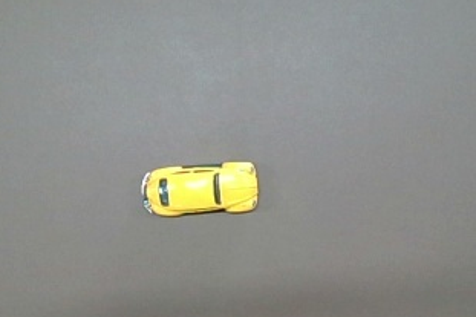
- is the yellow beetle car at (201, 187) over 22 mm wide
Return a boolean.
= true
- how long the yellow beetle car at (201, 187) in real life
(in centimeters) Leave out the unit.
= 10.9
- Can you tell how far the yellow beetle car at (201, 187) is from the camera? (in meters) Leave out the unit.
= 0.543
